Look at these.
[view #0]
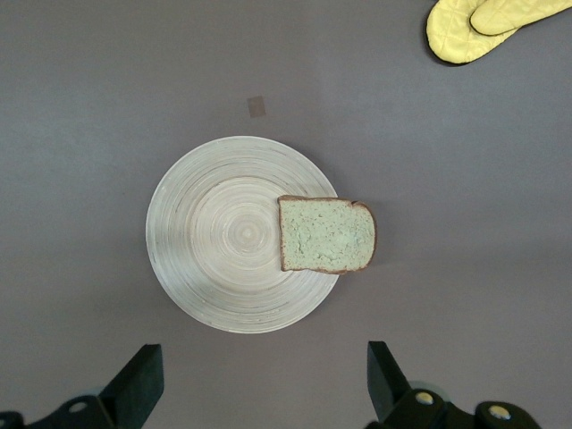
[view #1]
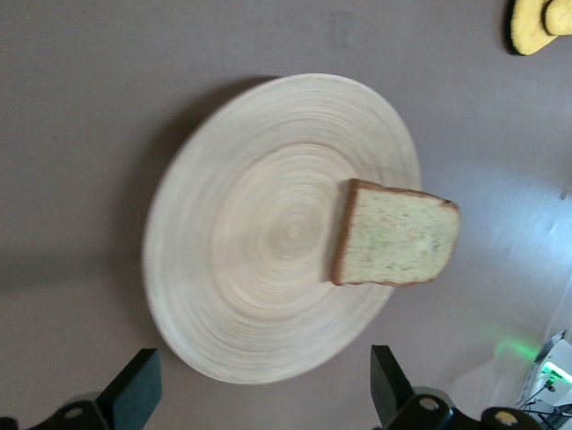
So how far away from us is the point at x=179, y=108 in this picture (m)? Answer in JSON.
{"result_m": 0.273}
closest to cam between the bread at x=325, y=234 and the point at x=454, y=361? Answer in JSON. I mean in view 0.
{"result": "bread at x=325, y=234"}
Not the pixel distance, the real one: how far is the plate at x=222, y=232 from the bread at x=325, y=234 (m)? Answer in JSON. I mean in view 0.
{"result_m": 0.164}
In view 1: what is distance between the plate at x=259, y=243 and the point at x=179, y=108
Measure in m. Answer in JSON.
{"result_m": 0.138}
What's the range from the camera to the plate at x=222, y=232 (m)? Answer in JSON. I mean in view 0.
{"result_m": 0.547}
